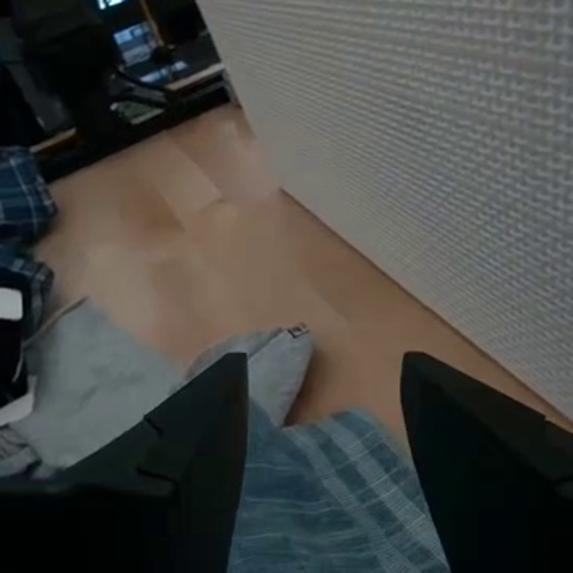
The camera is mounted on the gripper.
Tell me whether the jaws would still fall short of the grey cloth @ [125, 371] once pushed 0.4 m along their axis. No
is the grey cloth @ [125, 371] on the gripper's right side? No
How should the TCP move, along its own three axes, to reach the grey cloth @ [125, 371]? Left 0.095 m, then down 0.096 m, then forward 0.168 m
